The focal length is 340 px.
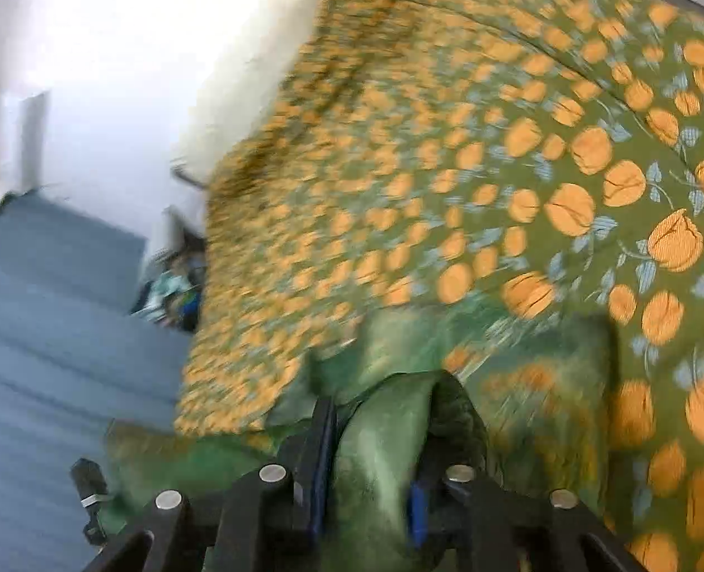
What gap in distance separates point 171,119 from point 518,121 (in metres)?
1.849

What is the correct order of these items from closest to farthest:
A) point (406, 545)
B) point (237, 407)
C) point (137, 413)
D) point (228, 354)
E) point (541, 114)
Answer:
point (406, 545) → point (541, 114) → point (237, 407) → point (228, 354) → point (137, 413)

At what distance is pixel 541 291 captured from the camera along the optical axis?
0.897 feet

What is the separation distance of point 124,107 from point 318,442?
2.155m

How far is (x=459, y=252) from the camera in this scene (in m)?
0.374

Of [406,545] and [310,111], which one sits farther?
[310,111]

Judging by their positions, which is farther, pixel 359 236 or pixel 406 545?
pixel 359 236

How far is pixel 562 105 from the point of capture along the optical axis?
0.299m

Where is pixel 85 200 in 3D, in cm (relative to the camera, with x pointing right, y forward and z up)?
(-194.5, 188.0, 68.3)

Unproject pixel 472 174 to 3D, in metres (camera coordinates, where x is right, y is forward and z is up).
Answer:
(0.151, 0.399, 0.144)

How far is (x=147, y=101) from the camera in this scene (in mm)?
1430

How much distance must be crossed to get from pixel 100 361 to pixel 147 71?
1683 millimetres

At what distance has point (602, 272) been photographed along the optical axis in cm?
22.7

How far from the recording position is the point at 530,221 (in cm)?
30.5

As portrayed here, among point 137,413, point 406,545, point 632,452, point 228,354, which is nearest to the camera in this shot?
point 406,545

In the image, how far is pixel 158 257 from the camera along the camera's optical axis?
6.456 feet

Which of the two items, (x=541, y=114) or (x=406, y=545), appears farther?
(x=541, y=114)

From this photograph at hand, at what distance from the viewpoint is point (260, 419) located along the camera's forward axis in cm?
62.7

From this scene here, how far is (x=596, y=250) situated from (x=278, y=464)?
291 millimetres

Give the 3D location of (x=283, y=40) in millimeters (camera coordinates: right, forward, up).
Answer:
(-294, 1160, 1059)

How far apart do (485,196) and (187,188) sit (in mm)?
2053

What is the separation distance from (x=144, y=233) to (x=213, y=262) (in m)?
1.026

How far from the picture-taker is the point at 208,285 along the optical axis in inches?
65.14
